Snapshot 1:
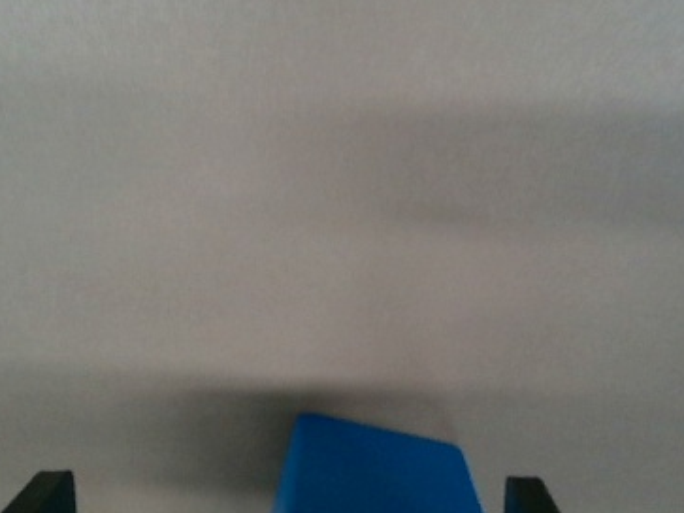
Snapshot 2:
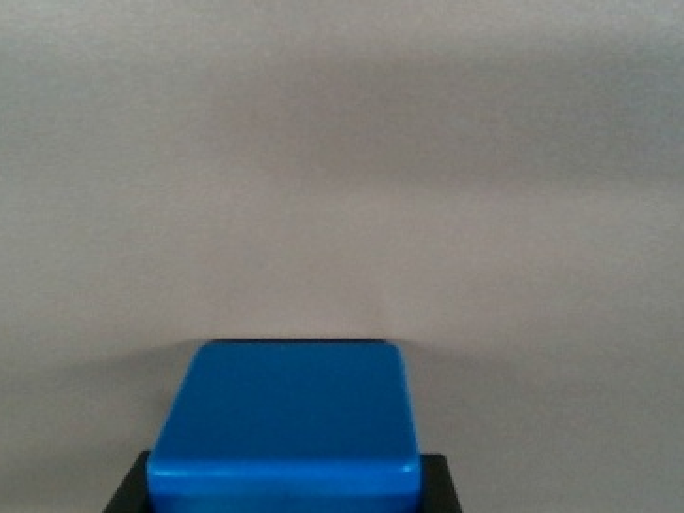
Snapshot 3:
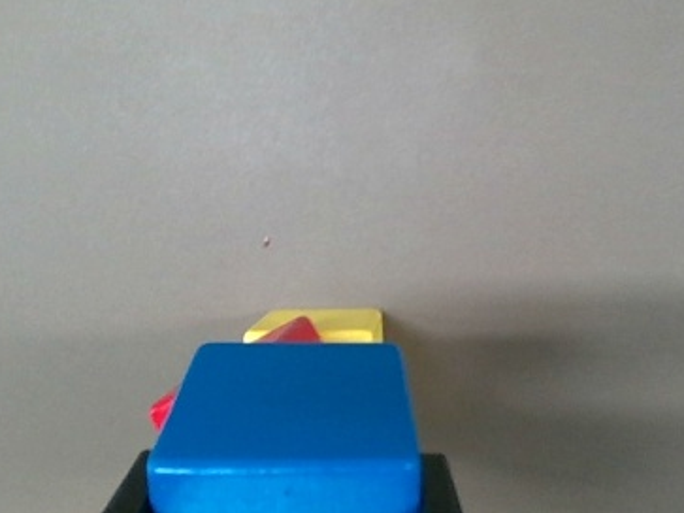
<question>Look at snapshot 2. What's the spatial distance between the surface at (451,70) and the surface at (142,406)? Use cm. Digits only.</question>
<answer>10.8</answer>
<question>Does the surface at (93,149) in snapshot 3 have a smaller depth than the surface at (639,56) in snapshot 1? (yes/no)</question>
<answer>no</answer>
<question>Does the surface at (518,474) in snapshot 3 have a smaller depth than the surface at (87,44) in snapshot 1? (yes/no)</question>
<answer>no</answer>
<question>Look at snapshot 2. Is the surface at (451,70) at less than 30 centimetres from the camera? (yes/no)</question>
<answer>yes</answer>
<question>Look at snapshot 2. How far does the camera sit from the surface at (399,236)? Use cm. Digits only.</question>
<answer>16.7</answer>
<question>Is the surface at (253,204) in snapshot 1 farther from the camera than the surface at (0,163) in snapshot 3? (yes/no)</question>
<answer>no</answer>
